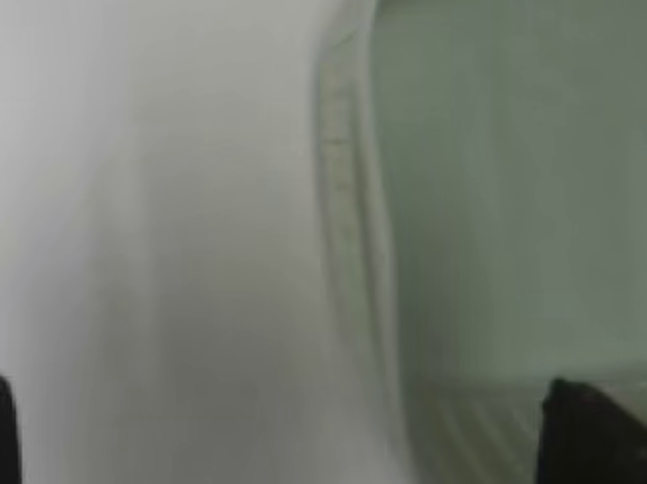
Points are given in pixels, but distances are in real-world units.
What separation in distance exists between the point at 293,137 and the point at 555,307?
0.304 ft

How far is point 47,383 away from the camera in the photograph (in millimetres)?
271

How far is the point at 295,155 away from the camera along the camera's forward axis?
27.8 centimetres

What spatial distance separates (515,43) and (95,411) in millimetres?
159

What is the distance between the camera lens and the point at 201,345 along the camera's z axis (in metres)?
0.278

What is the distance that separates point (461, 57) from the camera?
0.929 ft

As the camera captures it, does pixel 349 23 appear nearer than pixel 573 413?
No

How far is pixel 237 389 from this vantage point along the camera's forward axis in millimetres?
281

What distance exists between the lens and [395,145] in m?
0.283

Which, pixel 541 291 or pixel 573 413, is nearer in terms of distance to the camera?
pixel 573 413

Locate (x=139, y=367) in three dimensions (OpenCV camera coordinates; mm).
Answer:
(-52, 35, 275)

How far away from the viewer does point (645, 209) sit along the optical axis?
299 mm

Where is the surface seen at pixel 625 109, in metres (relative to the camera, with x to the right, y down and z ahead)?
(0.089, -0.039, 0.295)

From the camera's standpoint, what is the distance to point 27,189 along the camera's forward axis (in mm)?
265

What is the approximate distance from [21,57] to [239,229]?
7.6cm

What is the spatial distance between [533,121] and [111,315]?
0.134 metres

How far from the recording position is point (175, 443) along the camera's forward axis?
0.915 ft

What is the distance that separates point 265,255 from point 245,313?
0.057 feet

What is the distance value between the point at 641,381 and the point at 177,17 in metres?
0.173

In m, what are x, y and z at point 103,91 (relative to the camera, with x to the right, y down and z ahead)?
(-0.061, -0.042, 0.266)

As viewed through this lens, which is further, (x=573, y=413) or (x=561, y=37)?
(x=561, y=37)
